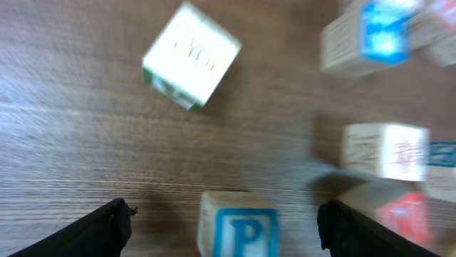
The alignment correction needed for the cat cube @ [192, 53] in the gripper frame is 1 cm to the left and 6 cm up.
